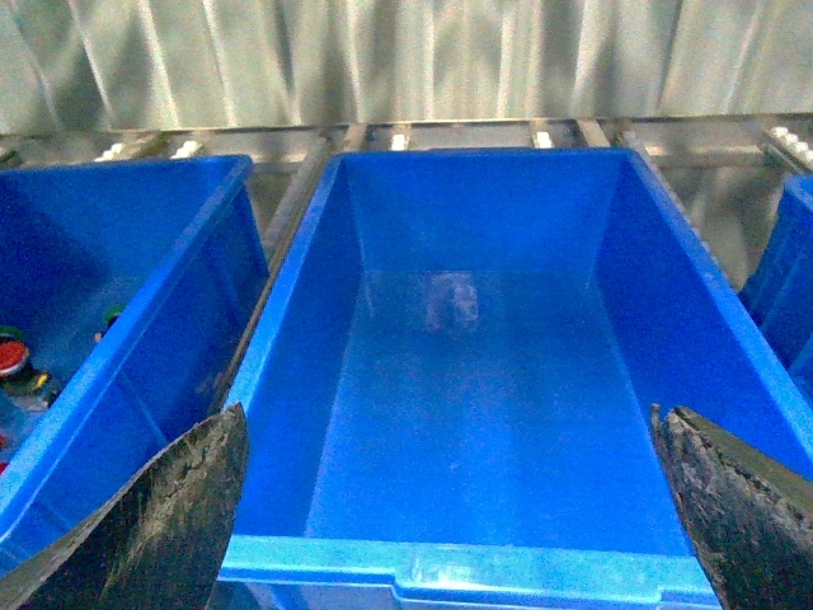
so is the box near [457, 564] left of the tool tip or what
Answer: no
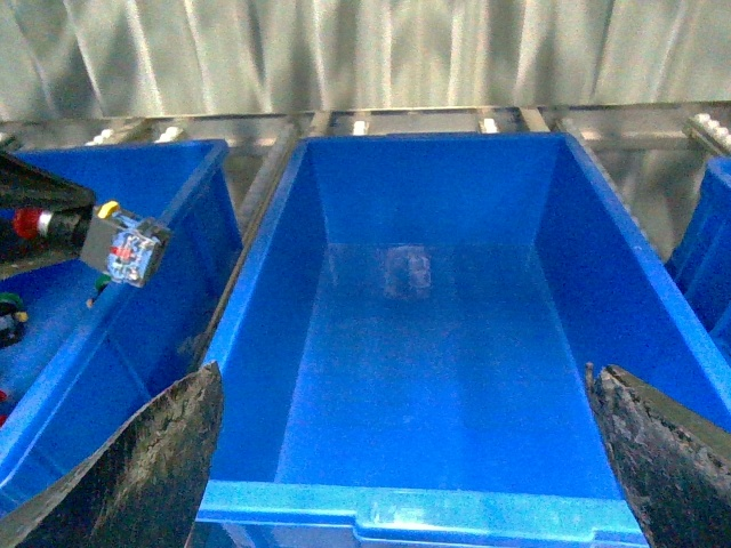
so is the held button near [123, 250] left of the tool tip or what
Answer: yes
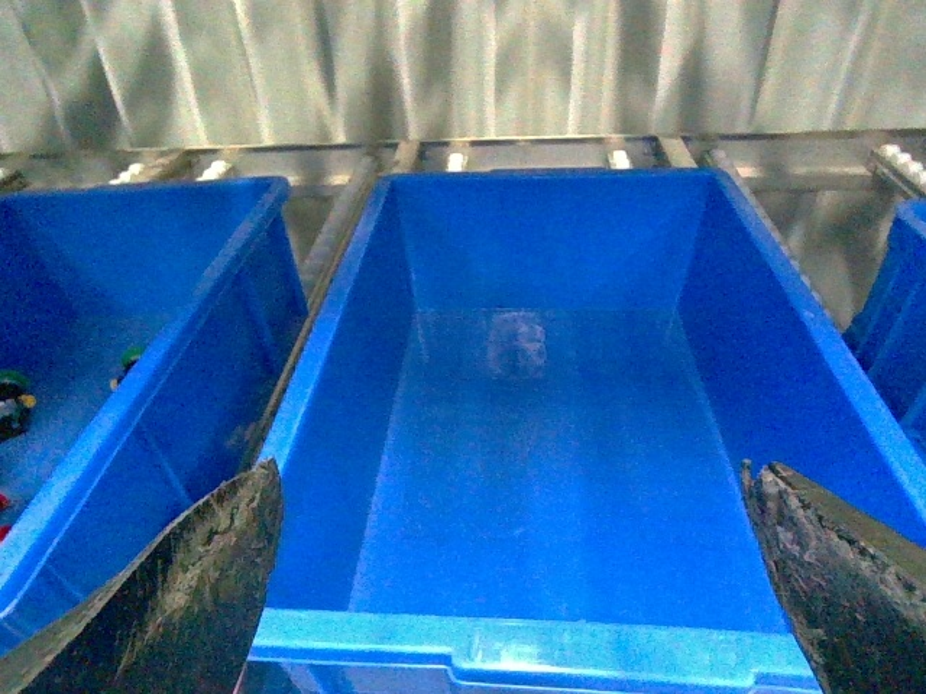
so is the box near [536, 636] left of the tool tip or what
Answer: no
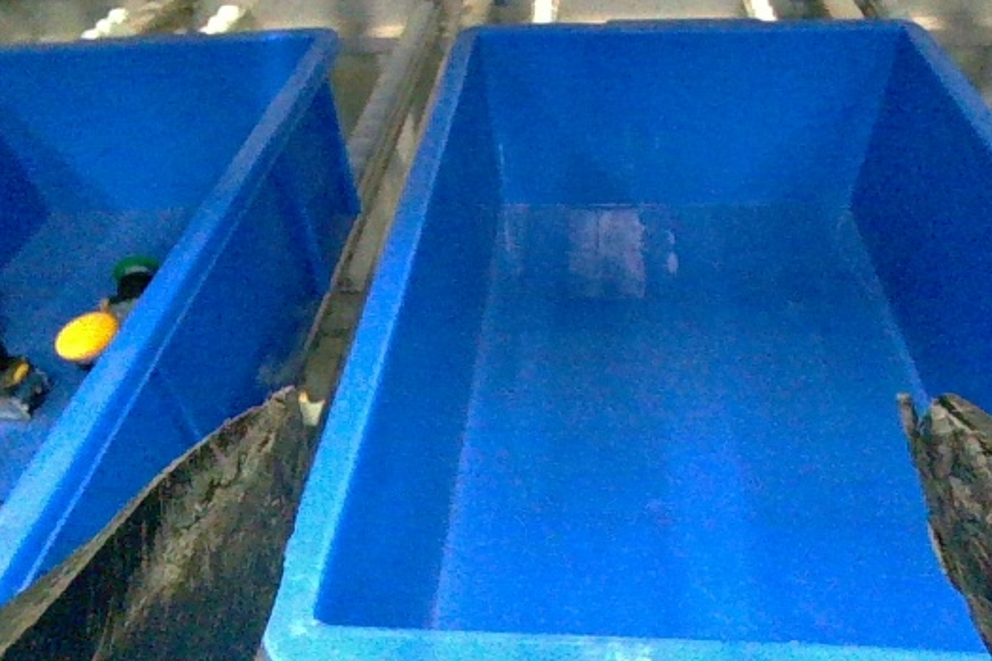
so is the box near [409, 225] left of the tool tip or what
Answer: yes
